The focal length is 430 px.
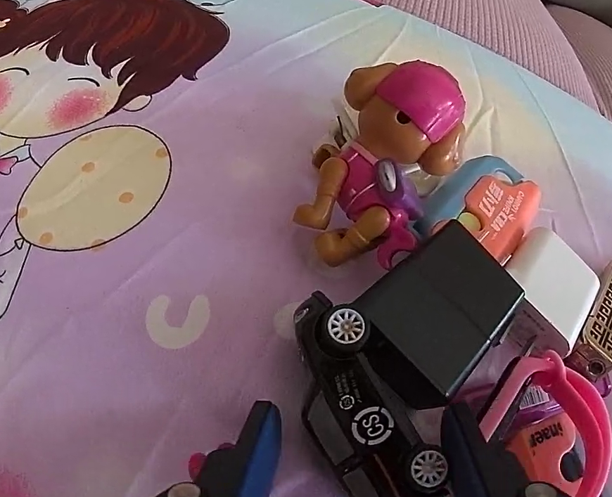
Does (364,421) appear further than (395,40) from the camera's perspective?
No

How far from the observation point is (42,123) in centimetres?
16.7

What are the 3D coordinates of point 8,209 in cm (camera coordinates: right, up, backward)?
(-11.9, 2.0, -14.2)

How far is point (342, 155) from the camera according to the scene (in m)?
0.150

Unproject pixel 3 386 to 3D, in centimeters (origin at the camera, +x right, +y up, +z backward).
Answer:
(-9.7, -3.9, -10.7)

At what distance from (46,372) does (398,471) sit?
0.108 meters

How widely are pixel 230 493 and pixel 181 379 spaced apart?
0.173 ft

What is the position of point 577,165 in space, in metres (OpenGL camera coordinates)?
(0.174, 0.060, -0.239)

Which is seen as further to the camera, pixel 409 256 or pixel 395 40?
pixel 395 40

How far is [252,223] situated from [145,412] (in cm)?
7.8

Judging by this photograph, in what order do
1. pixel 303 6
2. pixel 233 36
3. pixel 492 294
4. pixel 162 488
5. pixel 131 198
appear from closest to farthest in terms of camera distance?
pixel 162 488 < pixel 492 294 < pixel 131 198 < pixel 233 36 < pixel 303 6

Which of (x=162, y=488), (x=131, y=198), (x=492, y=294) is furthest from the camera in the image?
(x=131, y=198)

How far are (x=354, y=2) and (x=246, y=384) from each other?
0.286 m

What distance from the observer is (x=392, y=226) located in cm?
14.2

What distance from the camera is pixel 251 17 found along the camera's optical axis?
239mm

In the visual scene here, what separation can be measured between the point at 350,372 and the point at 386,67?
102mm

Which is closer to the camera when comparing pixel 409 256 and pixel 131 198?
pixel 409 256

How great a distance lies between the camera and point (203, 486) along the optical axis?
79 millimetres

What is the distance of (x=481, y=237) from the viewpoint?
6.28 inches

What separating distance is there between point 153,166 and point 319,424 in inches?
4.62

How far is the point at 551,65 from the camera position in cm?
37.2

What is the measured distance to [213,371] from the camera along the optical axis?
12.7 centimetres

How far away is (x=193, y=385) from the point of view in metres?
0.123
